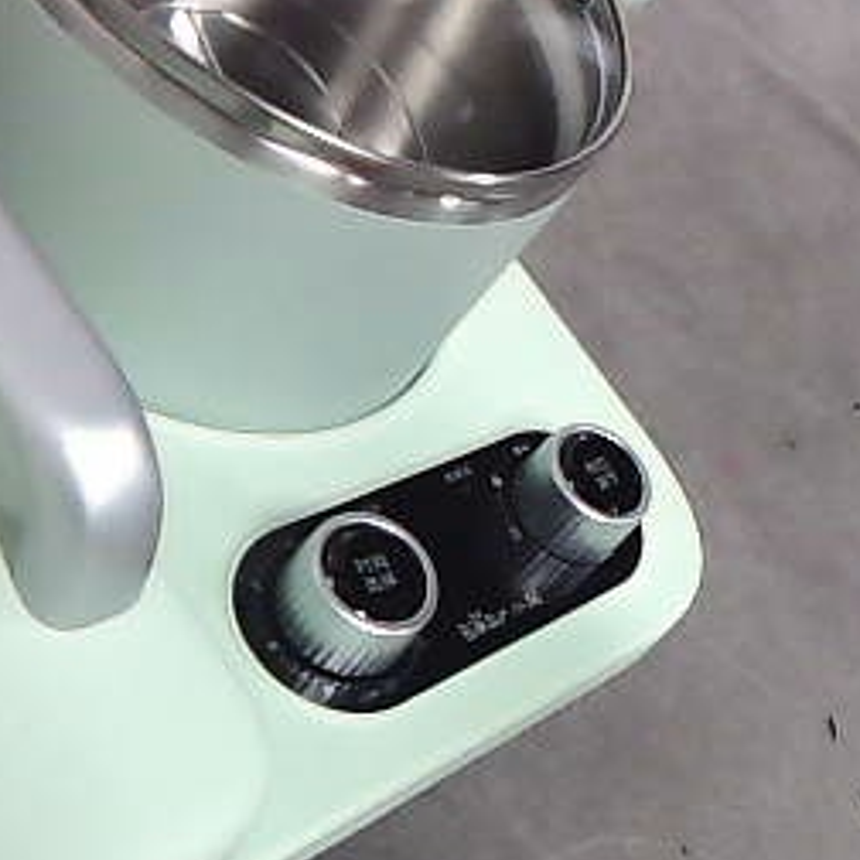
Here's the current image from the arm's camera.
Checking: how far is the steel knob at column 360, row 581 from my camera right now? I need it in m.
0.353m, roughly.

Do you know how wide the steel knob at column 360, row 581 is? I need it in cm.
Around 3.4cm, I'd say.

